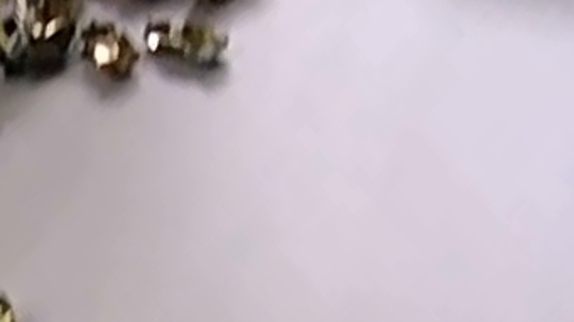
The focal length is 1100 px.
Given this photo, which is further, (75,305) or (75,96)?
(75,96)

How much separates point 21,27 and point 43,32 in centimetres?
4.1

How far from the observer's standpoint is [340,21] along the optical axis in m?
0.767

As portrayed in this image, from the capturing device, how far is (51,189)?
2.103 ft

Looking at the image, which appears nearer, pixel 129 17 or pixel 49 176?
pixel 49 176

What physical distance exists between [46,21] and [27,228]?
194mm

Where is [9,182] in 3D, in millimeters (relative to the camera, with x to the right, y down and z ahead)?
(-165, 13, 647)

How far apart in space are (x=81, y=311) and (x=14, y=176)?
12.9 cm

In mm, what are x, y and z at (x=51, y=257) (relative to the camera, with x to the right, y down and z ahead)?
(-128, 52, 594)

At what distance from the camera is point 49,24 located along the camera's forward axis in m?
0.747

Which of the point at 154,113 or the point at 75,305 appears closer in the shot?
the point at 75,305

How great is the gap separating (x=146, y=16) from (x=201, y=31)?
2.00 inches

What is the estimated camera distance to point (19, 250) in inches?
23.51

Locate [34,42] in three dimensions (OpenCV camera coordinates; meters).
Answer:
(-0.169, -0.079, 0.728)

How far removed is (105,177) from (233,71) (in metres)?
0.124

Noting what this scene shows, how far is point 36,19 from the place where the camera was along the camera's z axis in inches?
29.13

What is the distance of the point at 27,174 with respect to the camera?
653 mm

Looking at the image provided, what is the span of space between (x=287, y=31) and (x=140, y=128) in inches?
5.26

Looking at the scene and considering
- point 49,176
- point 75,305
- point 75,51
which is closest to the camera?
point 75,305

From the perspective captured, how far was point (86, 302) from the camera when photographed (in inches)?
22.23

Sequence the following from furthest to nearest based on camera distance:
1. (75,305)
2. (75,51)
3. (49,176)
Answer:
(75,51) → (49,176) → (75,305)

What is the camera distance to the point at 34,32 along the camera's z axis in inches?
28.94

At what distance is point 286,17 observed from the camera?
76.1cm
